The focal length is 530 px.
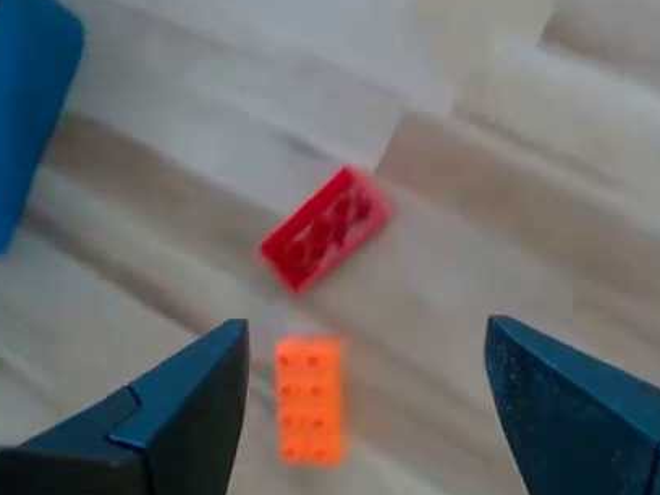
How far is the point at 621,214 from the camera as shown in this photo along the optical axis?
0.823ft

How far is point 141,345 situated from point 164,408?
0.902 feet

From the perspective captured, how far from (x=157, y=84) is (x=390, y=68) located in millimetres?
141

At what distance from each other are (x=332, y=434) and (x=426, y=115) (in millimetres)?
172

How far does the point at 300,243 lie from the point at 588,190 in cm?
14.4

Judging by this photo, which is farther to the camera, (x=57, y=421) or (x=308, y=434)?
(x=57, y=421)

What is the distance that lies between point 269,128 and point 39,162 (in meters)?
0.16

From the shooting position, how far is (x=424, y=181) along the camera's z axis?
27.5 centimetres

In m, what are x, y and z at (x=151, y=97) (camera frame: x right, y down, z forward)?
(-0.108, -0.091, 0.316)

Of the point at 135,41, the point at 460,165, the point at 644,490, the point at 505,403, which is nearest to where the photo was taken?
the point at 644,490

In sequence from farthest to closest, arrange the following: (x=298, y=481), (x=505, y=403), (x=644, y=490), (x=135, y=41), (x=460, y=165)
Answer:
1. (x=135, y=41)
2. (x=298, y=481)
3. (x=460, y=165)
4. (x=505, y=403)
5. (x=644, y=490)

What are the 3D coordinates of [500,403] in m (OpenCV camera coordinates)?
(0.032, 0.029, 0.098)

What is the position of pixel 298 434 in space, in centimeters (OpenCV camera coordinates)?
(-1.6, 9.7, 27.3)

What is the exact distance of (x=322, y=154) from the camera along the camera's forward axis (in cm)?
28.9

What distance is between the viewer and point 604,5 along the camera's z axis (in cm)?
25.1

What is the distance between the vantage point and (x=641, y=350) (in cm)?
25.0

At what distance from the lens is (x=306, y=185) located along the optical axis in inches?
11.48

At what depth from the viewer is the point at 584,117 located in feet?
0.83

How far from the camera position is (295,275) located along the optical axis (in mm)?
276

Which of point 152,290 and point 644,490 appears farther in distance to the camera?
point 152,290

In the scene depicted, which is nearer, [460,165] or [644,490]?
[644,490]

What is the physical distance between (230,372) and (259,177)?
22.0cm

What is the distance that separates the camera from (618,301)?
252mm
